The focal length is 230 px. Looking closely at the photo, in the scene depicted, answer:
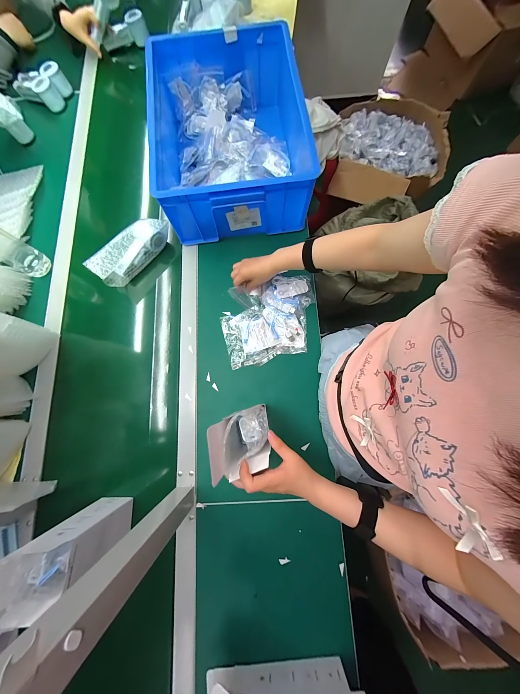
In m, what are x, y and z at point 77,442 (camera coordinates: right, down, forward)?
(-0.520, 0.271, 0.661)

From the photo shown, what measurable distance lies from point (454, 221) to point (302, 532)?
56.8 cm

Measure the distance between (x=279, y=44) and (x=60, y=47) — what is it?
0.724 meters

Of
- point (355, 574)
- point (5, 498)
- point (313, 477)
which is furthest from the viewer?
point (355, 574)

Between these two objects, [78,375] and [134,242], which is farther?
[78,375]

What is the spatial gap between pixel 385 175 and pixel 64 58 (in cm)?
123.4

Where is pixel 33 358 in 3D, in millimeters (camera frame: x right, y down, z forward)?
(-530, 28, 543)

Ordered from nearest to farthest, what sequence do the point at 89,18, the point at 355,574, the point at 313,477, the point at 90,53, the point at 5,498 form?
the point at 313,477
the point at 5,498
the point at 89,18
the point at 90,53
the point at 355,574

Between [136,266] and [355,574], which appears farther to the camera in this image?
[355,574]

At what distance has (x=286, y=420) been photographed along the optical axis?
519mm

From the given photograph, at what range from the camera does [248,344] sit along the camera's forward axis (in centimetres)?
54.8

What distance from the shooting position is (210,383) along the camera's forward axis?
542 millimetres

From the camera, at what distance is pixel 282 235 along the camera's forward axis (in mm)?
622

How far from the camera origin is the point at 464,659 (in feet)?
2.199

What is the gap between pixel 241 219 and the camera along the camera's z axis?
0.566 m

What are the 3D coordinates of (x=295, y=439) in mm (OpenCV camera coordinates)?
(77, 204, 512)

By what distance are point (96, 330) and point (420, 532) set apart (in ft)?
3.795

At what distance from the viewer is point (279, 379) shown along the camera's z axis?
0.533 metres

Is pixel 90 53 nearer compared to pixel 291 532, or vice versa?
pixel 291 532

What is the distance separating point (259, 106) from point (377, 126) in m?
0.800

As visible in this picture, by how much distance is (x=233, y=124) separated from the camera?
0.634m

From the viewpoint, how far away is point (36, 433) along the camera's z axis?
1.733ft

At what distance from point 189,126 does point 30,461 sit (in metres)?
0.954
